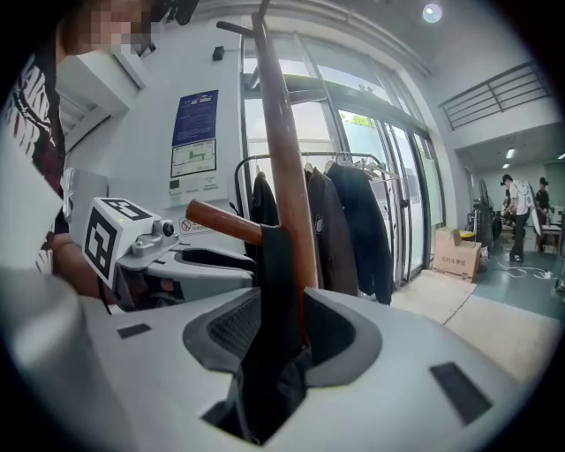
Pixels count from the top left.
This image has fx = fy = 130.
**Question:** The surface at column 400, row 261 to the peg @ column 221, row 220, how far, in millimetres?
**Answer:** 2161 mm

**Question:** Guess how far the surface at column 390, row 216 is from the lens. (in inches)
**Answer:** 33.1 in

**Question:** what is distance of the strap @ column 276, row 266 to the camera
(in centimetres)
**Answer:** 10.8 cm

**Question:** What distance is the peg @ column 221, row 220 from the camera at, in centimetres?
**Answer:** 9.5 cm

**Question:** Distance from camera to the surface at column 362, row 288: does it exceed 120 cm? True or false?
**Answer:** False

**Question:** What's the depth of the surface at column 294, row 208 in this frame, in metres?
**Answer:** 0.120 m

